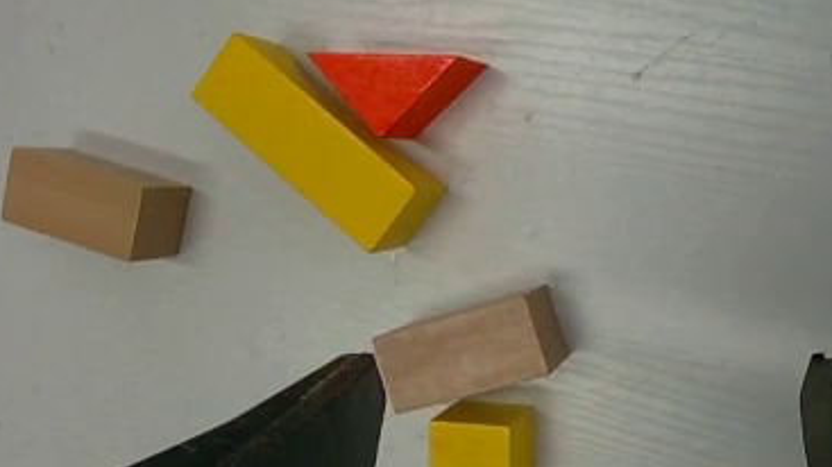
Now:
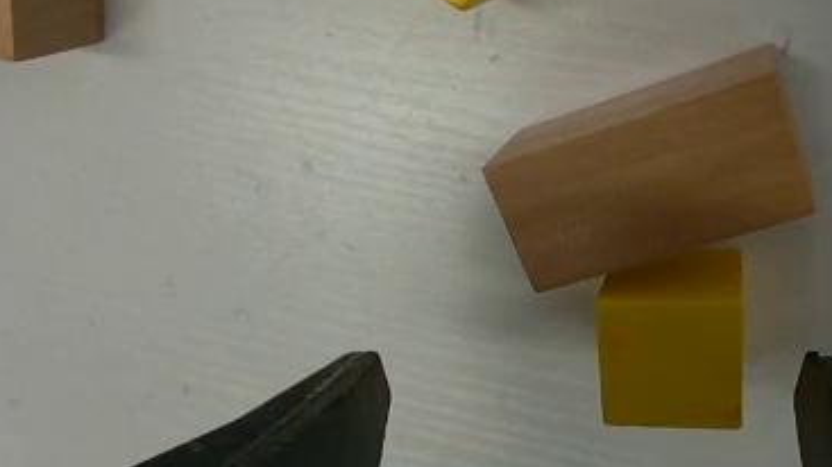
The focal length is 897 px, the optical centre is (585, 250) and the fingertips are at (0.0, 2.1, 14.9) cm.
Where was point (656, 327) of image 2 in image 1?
[462, 438]
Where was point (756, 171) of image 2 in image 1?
[521, 347]
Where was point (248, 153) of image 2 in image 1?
[249, 327]
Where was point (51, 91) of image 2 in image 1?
[142, 283]
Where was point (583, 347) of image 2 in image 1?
[419, 452]
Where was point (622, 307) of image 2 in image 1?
[445, 427]
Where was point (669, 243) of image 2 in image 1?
[474, 387]
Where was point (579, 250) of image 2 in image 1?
[422, 389]
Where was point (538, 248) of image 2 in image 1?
[399, 386]
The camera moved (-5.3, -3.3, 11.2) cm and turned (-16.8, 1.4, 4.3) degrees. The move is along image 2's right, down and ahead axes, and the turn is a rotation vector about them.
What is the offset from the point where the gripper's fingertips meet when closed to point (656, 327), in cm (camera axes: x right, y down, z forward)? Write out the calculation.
In image 1: (462, 438)
Lens distortion: small
With the camera's turn undone = (462, 438) rotated by (16.8, -1.4, -4.3) degrees = (446, 182)
Parallax in x = 446 - 656 = -210 px
Pixels from centre = 446 - 585 = -139 px
Depth = (focal length × move right - pixels from centre × move ahead) / parallax = (897 × (-5.3) - (-139) × 11.2) / (-210) = (-4754.1 - (-1556.8)) / (-210) = -3197.3 / (-210) = 15.2 cm
Right of the camera = (x - centre x) × depth / focal length = (656 - 585) × 15.2 / 897 = 1.2 cm
Down from the camera = (y - centre y) × depth / focal length = (327 - 250) × 15.2 / 897 = 1.3 cm
From the fingertips = (right, down, depth) - fingertips = (1.2, 1.3, 15.2) - (0.0, 2.1, 14.9) = (1.2, -0.8, 0.3) cm
Between the fingers? maybe
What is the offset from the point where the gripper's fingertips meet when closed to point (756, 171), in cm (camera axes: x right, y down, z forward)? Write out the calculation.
In image 1: (521, 347)
Lens distortion: small
With the camera's turn undone = (521, 347) rotated by (16.8, -1.4, -4.3) degrees = (496, 87)
Parallax in x = 496 - 756 = -260 px
Pixels from centre = 496 - 585 = -89 px
Depth = (focal length × move right - pixels from centre × move ahead) / parallax = (897 × (-5.3) - (-89) × 11.2) / (-260) = (-4754.1 - (-996.8)) / (-260) = -3757.3 / (-260) = 14.5 cm
Right of the camera = (x - centre x) × depth / focal length = (756 - 585) × 14.5 / 897 = 2.8 cm
Down from the camera = (y - centre y) × depth / focal length = (171 - 250) × 14.5 / 897 = -1.3 cm
From the fingertips = (right, down, depth) - fingertips = (2.8, -1.3, 14.5) - (0.0, 2.1, 14.9) = (2.8, -3.4, -0.4) cm
Between the fingers? no
